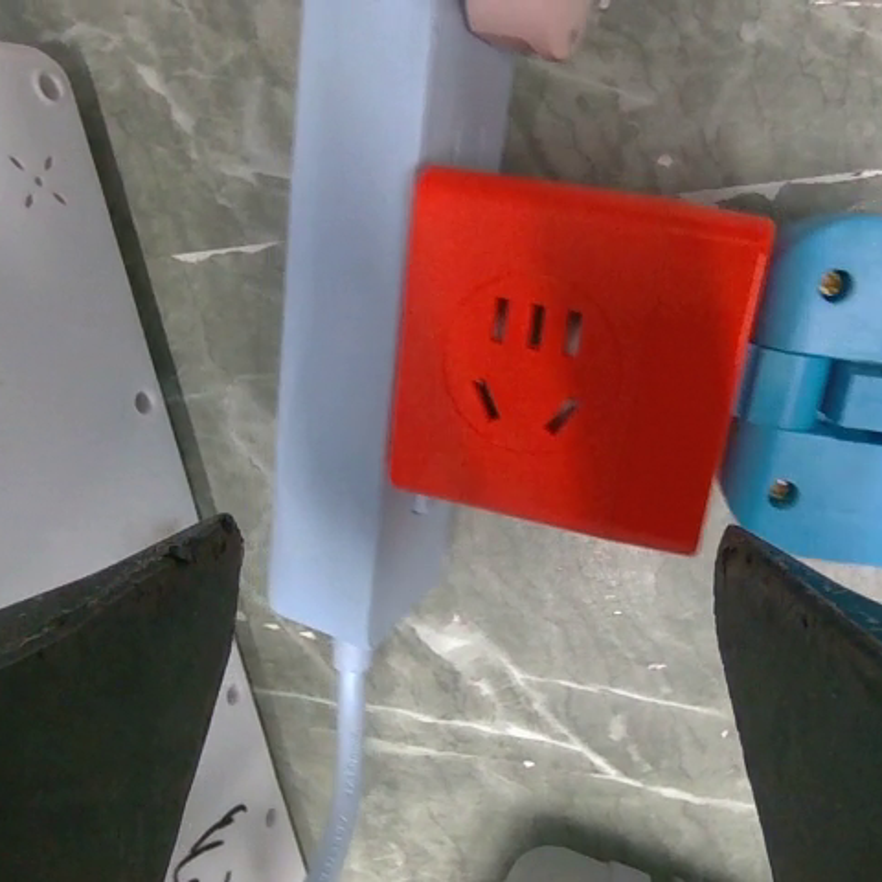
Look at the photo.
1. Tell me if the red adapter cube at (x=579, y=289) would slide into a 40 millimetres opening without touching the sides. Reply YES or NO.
NO
